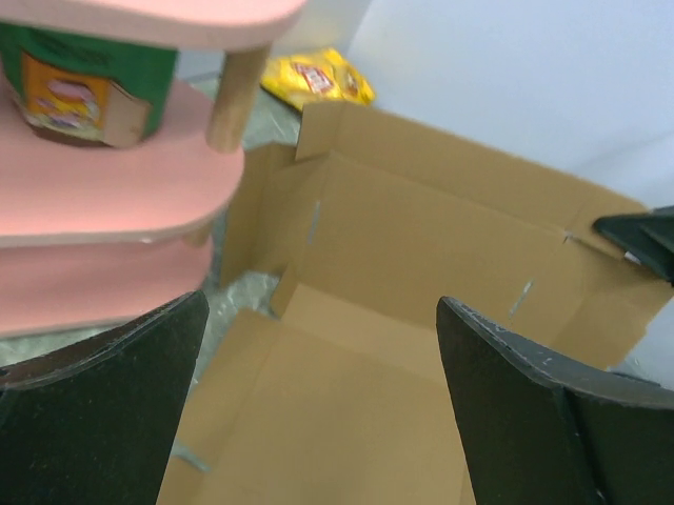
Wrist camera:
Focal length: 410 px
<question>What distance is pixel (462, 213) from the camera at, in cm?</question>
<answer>around 44.3 cm</answer>
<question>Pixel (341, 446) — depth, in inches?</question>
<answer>around 17.8 in</answer>
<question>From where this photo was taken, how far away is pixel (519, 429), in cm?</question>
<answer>around 8.1 cm</answer>
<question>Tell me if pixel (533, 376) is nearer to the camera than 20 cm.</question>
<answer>yes</answer>
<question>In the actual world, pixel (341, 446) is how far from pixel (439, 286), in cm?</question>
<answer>around 21.5 cm</answer>
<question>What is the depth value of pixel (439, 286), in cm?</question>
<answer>around 49.8 cm</answer>
